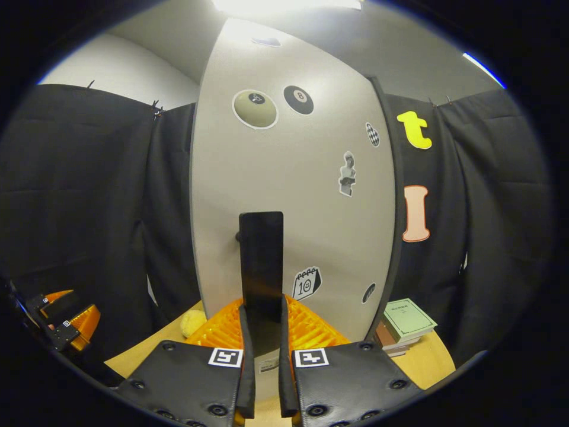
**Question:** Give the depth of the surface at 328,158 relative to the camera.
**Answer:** 0.187 meters.

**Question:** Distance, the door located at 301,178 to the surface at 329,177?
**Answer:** 0.035 meters.

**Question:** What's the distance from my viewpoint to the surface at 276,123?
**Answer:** 0.156 meters.

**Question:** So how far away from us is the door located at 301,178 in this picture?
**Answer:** 0.170 meters.

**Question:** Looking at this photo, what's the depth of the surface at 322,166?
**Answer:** 0.182 meters.

